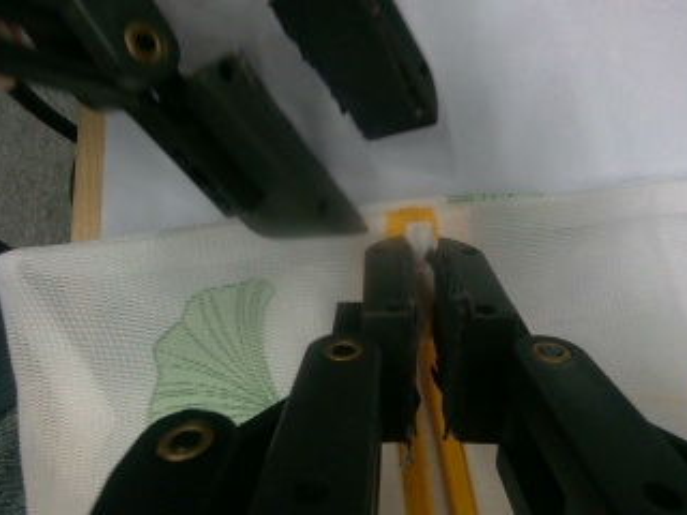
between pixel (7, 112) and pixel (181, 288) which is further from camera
Pixel (7, 112)
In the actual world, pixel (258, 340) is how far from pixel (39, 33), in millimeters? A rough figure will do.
71 millimetres
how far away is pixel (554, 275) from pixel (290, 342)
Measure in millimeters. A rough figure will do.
64 millimetres
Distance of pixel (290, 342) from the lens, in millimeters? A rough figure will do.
109 millimetres
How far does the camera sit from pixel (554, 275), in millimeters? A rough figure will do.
108 millimetres
